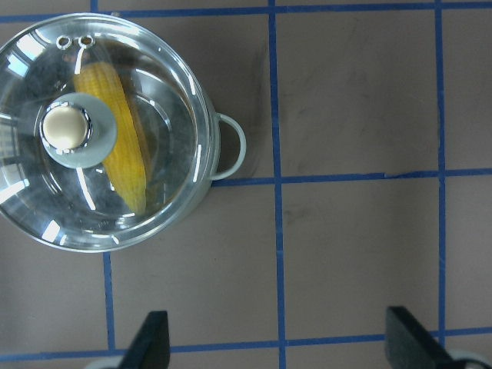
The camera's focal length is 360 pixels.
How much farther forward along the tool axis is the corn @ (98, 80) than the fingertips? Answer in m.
0.25 meters

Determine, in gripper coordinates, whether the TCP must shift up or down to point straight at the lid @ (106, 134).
up

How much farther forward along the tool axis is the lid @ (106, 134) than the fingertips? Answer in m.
0.17 meters

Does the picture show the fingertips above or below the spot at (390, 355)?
above

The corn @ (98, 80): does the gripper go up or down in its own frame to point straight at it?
up

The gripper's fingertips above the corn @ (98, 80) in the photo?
no

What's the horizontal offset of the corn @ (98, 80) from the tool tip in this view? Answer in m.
left: 0.18 meters

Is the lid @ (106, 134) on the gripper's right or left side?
left

